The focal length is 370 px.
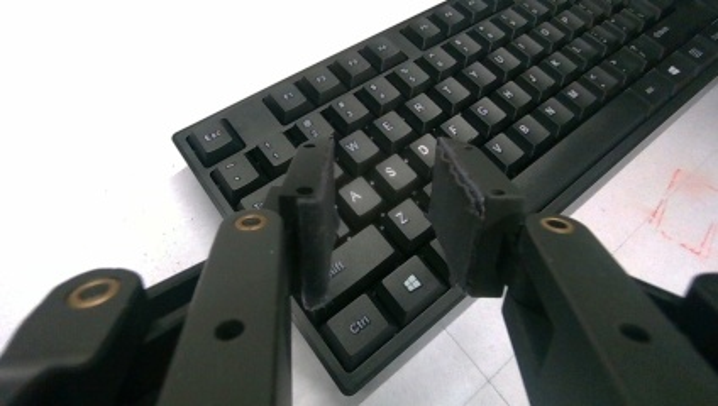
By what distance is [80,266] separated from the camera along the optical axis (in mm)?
146

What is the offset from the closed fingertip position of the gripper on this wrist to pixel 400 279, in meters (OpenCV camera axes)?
(0.010, 0.032, 0.024)

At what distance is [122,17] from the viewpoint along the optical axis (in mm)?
217

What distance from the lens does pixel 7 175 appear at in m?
0.162

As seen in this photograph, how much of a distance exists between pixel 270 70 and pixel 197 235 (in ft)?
0.332

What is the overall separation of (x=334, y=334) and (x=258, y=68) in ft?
0.494

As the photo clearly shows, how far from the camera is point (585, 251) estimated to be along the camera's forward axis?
0.070 metres

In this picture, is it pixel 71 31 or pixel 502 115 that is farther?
pixel 71 31

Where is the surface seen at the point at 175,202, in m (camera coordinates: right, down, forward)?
(-0.082, 0.000, 0.163)

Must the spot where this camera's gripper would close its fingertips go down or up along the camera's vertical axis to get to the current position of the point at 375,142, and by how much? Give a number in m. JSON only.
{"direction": "up", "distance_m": 0.022}

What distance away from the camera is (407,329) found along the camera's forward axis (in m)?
0.128

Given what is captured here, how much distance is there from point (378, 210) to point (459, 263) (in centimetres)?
5.5

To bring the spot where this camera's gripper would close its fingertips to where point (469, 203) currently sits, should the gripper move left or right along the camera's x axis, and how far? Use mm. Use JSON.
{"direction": "right", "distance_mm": 22}

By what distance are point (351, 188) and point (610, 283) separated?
0.098 meters

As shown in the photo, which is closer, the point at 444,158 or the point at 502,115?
the point at 444,158

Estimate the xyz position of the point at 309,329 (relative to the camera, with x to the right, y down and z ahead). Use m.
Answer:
(-0.017, 0.043, 0.125)

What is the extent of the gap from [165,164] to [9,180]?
6.5 cm

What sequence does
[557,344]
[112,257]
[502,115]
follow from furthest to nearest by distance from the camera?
[502,115] → [112,257] → [557,344]

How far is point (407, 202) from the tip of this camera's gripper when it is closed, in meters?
0.041

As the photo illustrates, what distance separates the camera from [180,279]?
73 millimetres

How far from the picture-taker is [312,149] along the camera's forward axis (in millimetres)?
101

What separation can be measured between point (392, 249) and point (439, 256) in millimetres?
18

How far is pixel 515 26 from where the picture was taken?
0.655 ft

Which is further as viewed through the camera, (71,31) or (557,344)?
(71,31)

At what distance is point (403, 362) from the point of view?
13.6 centimetres

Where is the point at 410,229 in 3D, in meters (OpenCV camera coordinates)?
(0.020, 0.010, 0.141)

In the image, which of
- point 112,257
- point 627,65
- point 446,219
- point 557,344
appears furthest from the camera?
point 627,65
